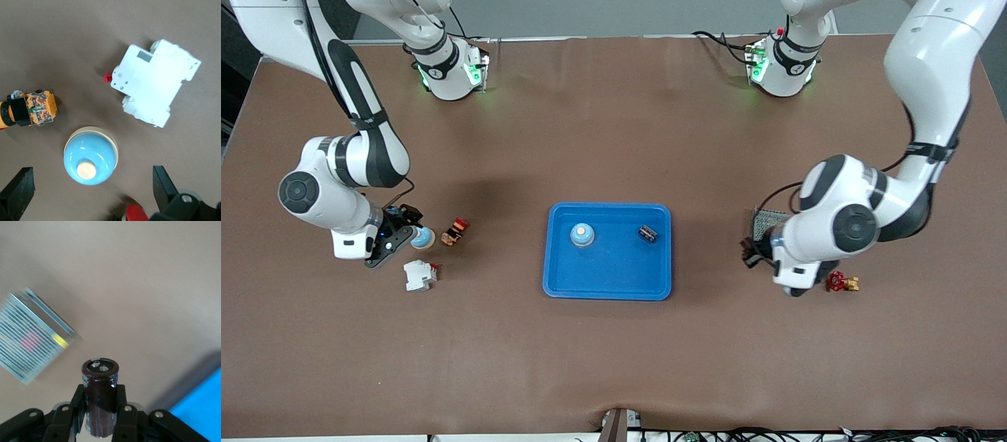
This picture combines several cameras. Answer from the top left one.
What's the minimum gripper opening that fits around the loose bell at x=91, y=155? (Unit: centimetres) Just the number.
6.0
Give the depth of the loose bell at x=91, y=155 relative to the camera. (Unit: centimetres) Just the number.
21.0
